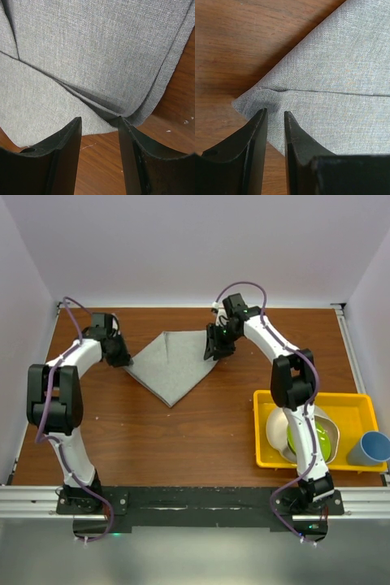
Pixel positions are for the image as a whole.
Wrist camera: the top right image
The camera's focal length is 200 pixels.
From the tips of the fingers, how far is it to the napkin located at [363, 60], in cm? Close to 11.0 cm.
